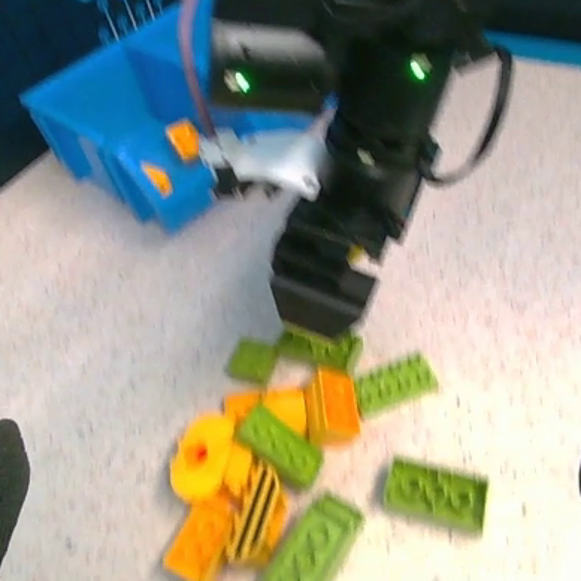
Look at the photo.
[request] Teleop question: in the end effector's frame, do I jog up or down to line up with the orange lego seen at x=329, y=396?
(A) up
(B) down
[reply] B
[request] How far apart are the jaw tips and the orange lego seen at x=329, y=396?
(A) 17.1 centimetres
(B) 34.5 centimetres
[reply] B
